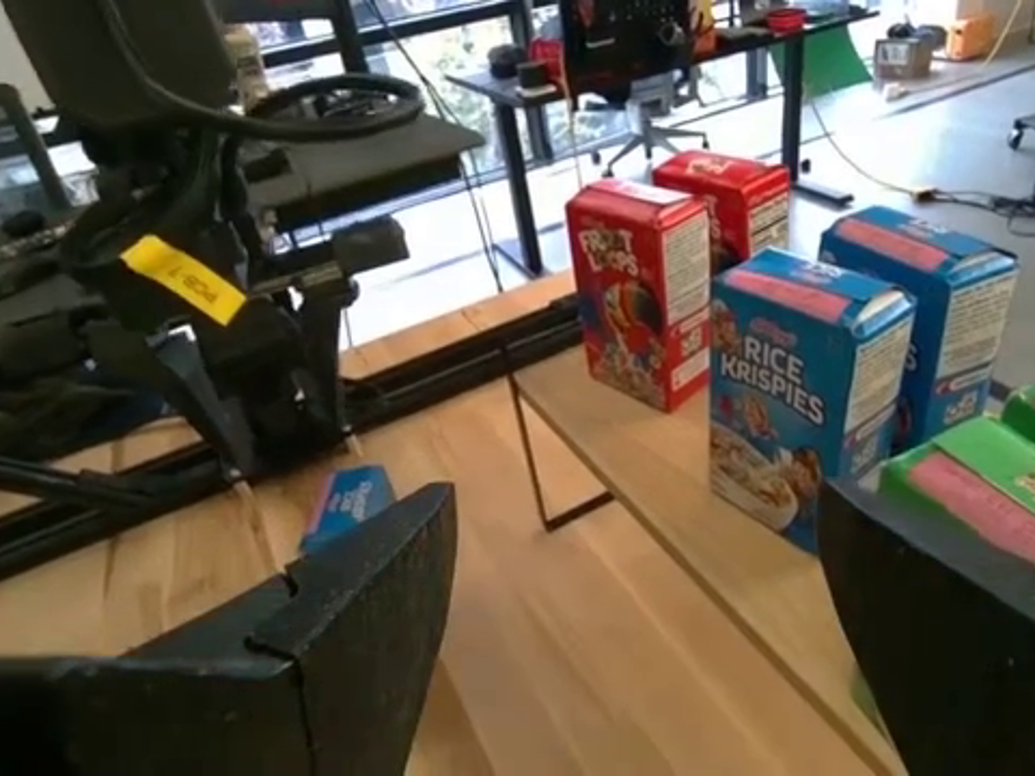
> What width must the gripper clear to close on the blue cereal box at pixel (x=811, y=320), in inches?
About 3.0 inches
> As seen in the photo, which lies farther from the camera: the blue cereal box at pixel (x=811, y=320) or the red box at pixel (x=639, y=225)?
The red box
